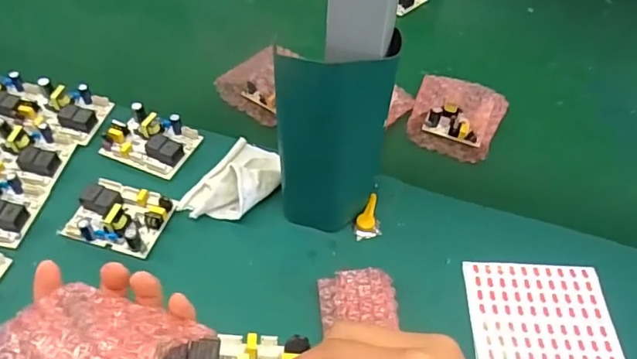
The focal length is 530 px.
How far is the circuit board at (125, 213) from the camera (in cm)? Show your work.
Edges: (78, 199), (166, 224)
Real size across the line of sight ≈ 7.9 cm
Apparent size = sqrt((166 - 78)^2 + (224 - 199)^2) = 91 px
Distance from the camera = focal length * real size / apparent size = 530 * 7.9 / 91 = 46.0 cm
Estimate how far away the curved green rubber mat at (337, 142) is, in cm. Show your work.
Edges: (324, 61), (333, 232)
Real size across the line of sight ≈ 13.6 cm
Apparent size = sqrt((333 - 324)^2 + (232 - 61)^2) = 171 px
Distance from the camera = focal length * real size / apparent size = 530 * 13.6 / 171 = 42.2 cm
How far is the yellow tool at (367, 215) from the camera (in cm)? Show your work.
Edges: (371, 192), (369, 232)
Real size across the line of sight ≈ 3.6 cm
Apparent size = sqrt((371 - 369)^2 + (232 - 192)^2) = 40 px
Distance from the camera = focal length * real size / apparent size = 530 * 3.6 / 40 = 47.7 cm
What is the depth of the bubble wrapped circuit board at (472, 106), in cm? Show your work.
Edges: (414, 102), (496, 131)
Real size across the line of sight ≈ 9.3 cm
Apparent size = sqrt((496 - 414)^2 + (131 - 102)^2) = 87 px
Distance from the camera = focal length * real size / apparent size = 530 * 9.3 / 87 = 56.7 cm
